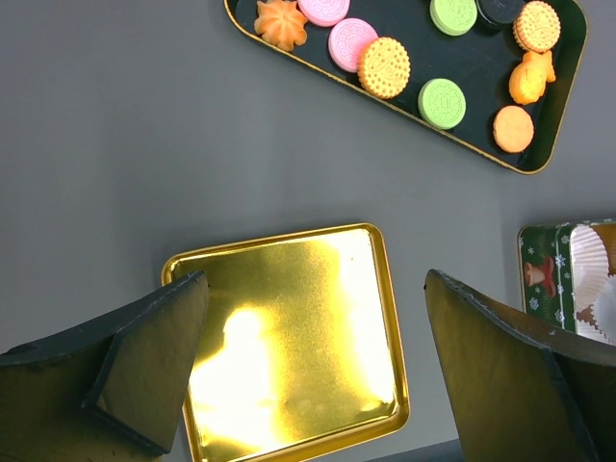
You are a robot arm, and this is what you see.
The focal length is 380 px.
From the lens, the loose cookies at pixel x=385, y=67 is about 30.6 cm away.
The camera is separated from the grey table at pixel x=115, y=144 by 27.4 cm.
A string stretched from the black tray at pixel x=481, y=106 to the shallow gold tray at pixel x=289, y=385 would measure 30.1 cm.
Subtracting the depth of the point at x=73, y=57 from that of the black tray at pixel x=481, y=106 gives 7.9 cm.
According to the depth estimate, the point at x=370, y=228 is 31.5 cm from the camera.
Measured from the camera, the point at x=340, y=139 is 31.7 cm away.
